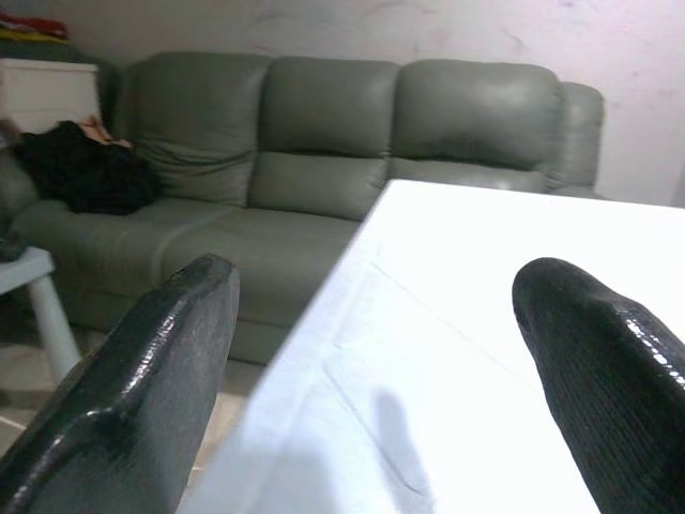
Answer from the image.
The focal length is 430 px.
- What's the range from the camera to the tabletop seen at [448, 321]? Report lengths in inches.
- Around 12.4 inches
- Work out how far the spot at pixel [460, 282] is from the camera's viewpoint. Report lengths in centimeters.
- Around 38.1 centimeters
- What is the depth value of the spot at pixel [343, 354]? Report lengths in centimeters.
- Around 27.2 centimeters
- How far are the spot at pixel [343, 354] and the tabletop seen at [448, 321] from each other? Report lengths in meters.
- Around 0.090 meters
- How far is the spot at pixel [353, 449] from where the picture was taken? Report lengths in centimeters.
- Around 20.2 centimeters
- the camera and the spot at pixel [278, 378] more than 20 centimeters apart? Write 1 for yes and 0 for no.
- 1
